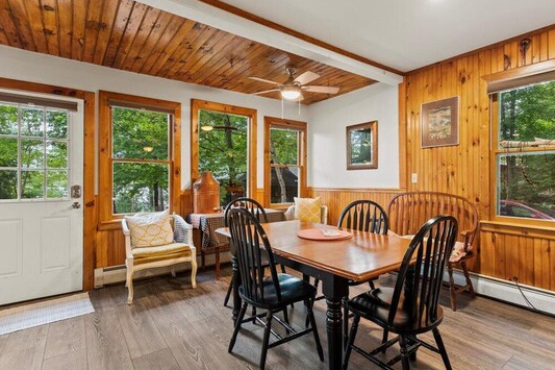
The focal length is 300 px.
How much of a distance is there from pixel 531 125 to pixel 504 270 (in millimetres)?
1457

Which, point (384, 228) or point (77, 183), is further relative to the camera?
point (77, 183)

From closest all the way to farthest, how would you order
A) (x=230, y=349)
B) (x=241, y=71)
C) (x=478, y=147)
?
(x=230, y=349), (x=478, y=147), (x=241, y=71)

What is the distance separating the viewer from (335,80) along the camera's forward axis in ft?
13.4

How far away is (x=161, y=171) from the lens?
4.11 m

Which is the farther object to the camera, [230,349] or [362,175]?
[362,175]

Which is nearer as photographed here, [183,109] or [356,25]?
[356,25]

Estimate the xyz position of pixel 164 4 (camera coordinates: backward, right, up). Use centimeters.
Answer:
(-222, -83, 132)

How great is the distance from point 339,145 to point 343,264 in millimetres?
3503

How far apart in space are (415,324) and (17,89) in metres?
4.13

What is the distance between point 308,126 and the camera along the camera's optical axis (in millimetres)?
5464

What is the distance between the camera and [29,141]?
329 cm

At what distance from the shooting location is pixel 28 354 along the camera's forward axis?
2.23 meters

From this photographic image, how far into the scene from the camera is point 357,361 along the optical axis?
2007mm

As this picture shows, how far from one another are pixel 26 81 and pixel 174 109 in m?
1.49

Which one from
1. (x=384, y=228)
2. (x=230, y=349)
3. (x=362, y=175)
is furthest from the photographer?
(x=362, y=175)

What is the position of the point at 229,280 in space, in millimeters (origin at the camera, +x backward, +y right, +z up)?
(-3672, -572, -1162)

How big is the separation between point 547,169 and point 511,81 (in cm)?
91

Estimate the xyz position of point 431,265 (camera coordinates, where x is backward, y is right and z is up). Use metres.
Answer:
(-1.51, 0.80, -0.42)

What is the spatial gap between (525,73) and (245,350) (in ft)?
11.4

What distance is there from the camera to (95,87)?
362 centimetres

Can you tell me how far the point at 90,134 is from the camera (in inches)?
140

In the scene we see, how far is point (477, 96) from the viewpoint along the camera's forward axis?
122 inches
